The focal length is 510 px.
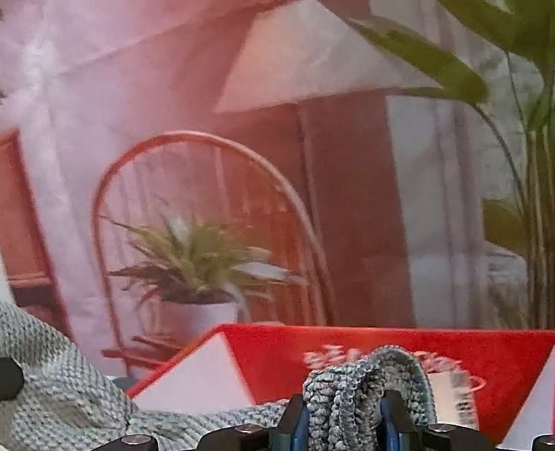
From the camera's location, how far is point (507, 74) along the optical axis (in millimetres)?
495

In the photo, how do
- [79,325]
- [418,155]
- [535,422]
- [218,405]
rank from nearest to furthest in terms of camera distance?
[535,422], [218,405], [418,155], [79,325]

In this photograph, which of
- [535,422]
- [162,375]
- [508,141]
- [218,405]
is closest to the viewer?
[535,422]

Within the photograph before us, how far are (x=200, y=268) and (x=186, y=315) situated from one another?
0.297ft

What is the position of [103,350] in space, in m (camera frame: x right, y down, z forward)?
(-0.333, 0.226, 0.919)

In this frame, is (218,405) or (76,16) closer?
(218,405)

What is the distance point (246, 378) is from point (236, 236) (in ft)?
0.871

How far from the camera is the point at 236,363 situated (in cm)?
47.9

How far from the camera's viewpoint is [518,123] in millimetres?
502

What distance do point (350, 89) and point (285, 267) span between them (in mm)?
250

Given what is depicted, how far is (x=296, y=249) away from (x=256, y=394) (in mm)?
239

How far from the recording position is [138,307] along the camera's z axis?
84.0 centimetres

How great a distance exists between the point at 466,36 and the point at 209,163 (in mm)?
369

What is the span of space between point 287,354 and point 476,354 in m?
0.167

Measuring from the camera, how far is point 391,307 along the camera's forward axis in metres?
0.636

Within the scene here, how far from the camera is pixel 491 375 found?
356 millimetres

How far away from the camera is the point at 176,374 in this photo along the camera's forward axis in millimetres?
420

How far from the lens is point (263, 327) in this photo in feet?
1.492

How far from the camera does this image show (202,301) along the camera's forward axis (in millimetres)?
769

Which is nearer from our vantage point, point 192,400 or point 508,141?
point 192,400

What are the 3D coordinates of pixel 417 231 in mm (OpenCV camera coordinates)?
(163, 6, 593)

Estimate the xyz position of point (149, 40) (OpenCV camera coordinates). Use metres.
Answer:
(-0.186, -0.265, 0.692)

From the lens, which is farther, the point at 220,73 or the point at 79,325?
the point at 79,325
